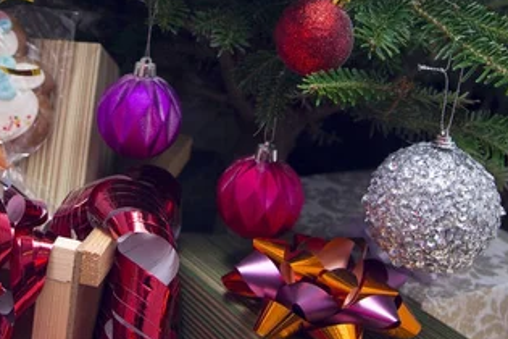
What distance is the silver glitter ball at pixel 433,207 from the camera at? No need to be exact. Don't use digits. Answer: Seventy-three centimetres.
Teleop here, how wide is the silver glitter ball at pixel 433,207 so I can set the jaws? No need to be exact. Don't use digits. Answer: Eight centimetres.
